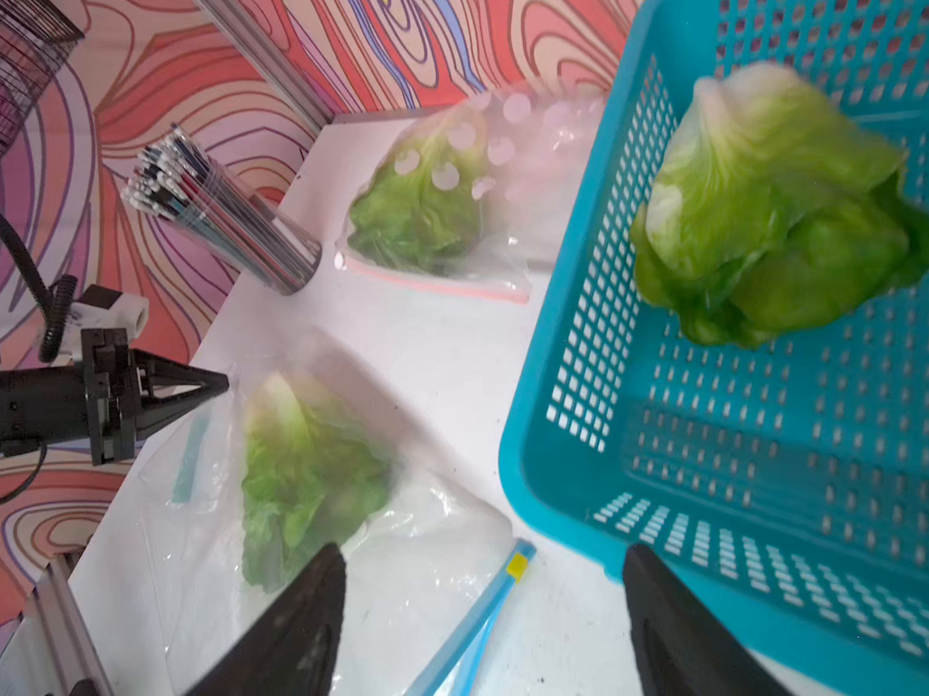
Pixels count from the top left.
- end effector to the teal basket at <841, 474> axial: 10.6 cm
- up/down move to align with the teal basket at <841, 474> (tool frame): Down 7.5 cm
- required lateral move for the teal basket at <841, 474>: Right
